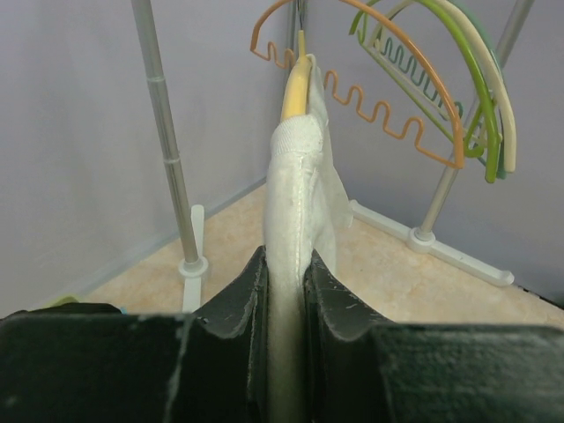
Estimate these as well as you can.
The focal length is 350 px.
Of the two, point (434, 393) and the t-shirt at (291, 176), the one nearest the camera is point (434, 393).
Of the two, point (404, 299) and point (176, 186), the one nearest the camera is point (176, 186).
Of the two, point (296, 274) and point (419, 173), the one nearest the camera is point (296, 274).
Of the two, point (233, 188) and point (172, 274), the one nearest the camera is point (172, 274).
